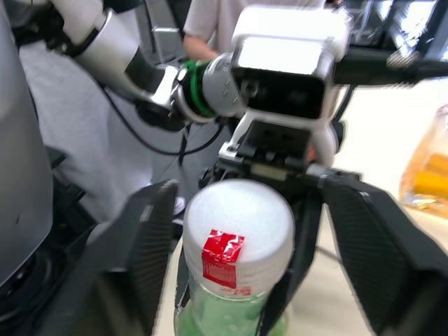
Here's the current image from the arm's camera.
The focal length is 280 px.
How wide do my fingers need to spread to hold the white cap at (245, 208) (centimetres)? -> 3.7 centimetres.
